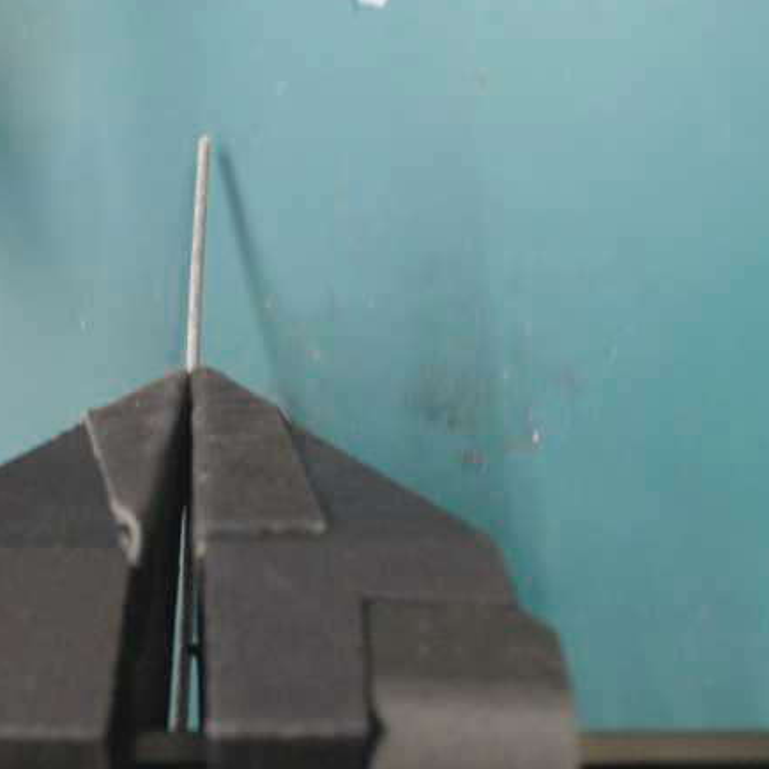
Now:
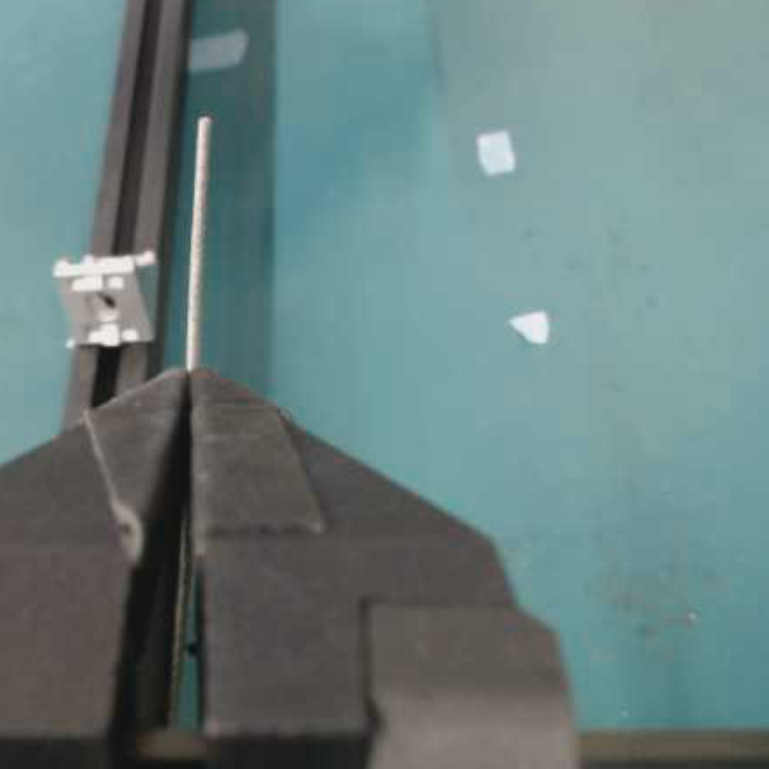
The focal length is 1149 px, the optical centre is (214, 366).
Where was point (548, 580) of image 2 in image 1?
[348, 382]
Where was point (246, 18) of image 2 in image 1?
out of view
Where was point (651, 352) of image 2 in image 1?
[533, 25]
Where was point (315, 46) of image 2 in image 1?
out of view
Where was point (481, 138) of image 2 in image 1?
out of view
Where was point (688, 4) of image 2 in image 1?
out of view
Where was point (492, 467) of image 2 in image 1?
[287, 208]
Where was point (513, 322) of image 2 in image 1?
out of view
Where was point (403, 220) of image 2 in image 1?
out of view
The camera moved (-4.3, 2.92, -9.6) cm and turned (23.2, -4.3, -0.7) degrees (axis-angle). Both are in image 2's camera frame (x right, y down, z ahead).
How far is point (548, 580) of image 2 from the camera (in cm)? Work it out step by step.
In image 1: (348, 382)
Lens distortion: small
With the camera's turn undone = (348, 382) rotated by (-23.2, 4.3, 0.7) degrees = (451, 884)
Parallax in y = 884 - 580 = 304 px
Pixels from centre = 884 - 366 = 518 px
Depth = (focal length * move down - pixels from centre * move ahead) / parallax = (1149 * 2.92 - 518 * (-9.6)) / 304 = (3355.08 - (-4972.8)) / 304 = 8327.88 / 304 = 27.4 cm
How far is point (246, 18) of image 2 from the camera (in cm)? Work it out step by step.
In image 1: out of view, so can't triangulate
Estimated depth ≈ 42.7 cm
